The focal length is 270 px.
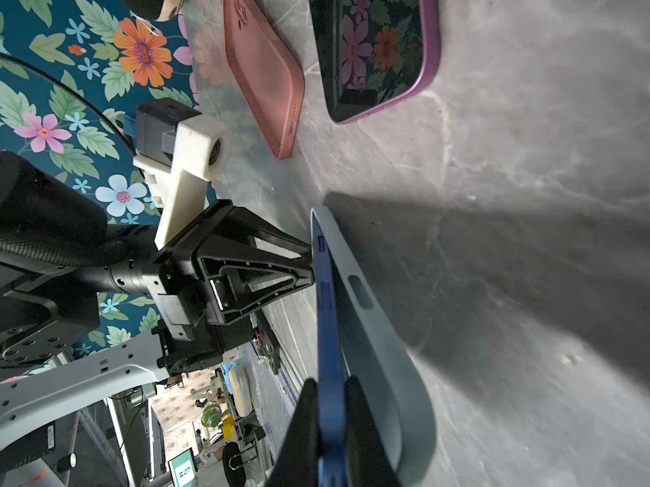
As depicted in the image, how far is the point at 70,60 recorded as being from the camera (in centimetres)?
49.1

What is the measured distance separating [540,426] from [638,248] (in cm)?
7.0

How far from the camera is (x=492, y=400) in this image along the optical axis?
116 millimetres

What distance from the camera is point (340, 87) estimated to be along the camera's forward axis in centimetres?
13.9

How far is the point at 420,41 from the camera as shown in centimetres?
9.6

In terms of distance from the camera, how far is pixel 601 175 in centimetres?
6.9

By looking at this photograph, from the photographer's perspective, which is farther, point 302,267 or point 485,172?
point 302,267

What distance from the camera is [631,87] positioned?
61 mm

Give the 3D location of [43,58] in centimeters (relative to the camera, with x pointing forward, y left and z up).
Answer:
(47.6, 49.4, 30.4)

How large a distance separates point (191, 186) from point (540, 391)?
0.207m

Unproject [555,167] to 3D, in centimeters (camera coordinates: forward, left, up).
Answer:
(7.7, -6.6, 2.1)

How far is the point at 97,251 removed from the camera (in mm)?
202

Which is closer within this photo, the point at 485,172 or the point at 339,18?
the point at 485,172

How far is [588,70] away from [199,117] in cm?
18.6

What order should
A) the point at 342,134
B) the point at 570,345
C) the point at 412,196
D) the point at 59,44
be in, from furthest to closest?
the point at 59,44, the point at 342,134, the point at 412,196, the point at 570,345

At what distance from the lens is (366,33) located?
11.7 cm

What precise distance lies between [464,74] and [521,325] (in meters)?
0.085
